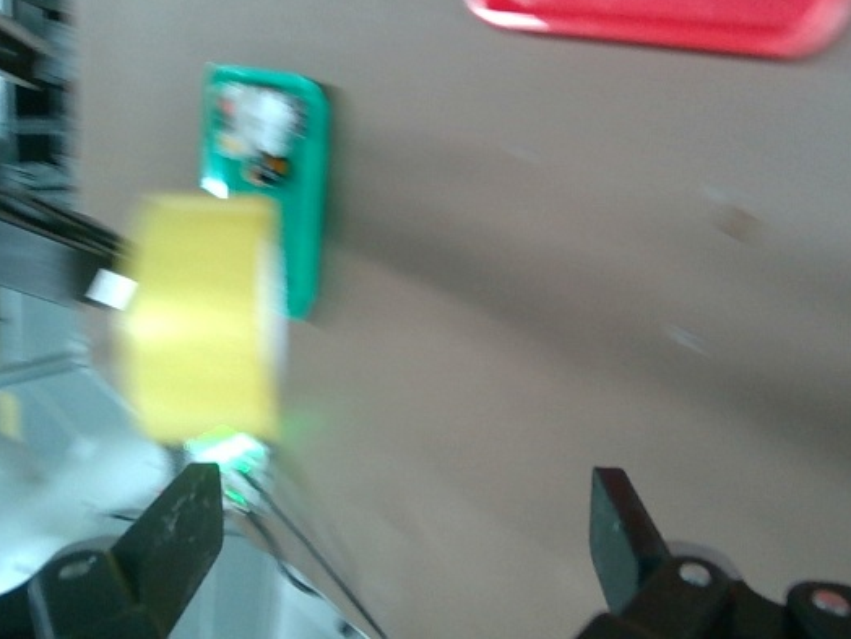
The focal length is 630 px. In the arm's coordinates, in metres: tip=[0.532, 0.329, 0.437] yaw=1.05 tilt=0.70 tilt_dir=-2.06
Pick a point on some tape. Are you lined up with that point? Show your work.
Tape: pixel (197, 314)
Going straight down, the gripper lands at: (794, 264)
Error right in the image ≈ -0.159 m
Error up in the image ≈ 0.015 m (measured in the arm's xy plane; from this camera angle, the point appears below the landing spot)
Image right, in the arm's axes = (cos(yaw), sin(yaw)) = (cos(1.05), sin(1.05)) = (0.498, 0.867)
Image up, in the arm's axes = (-sin(yaw), cos(yaw)) = (-0.867, 0.498)
Move = error right * image right + error up * image up = -0.159 * (0.498, 0.867) + 0.015 * (-0.867, 0.498) = (-0.092, -0.130) m
Goal = tip + move = (0.532, 0.329) + (-0.092, -0.130) = (0.440, 0.199) m
Length of the move = sqrt((-0.092)^2 + (-0.130)^2) = 0.159 m
Lined up (within 0.02 m)? 0.159 >= 0.02, so no
